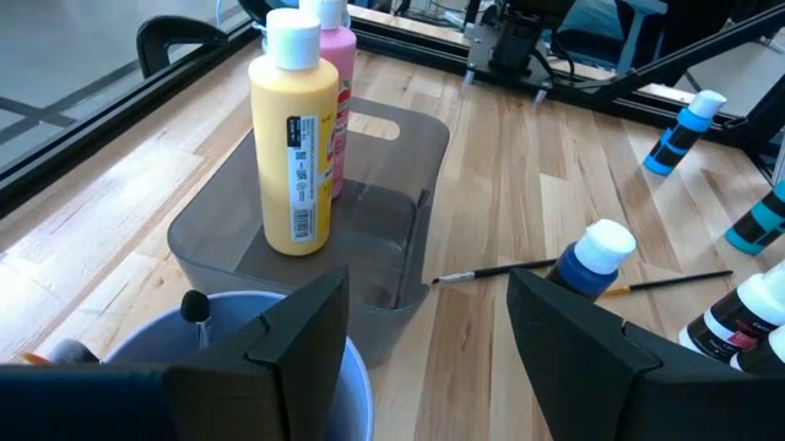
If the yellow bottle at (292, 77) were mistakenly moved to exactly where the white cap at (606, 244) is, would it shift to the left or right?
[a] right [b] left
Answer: a
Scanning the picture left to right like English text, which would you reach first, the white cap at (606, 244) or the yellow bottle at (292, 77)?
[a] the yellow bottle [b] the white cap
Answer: a
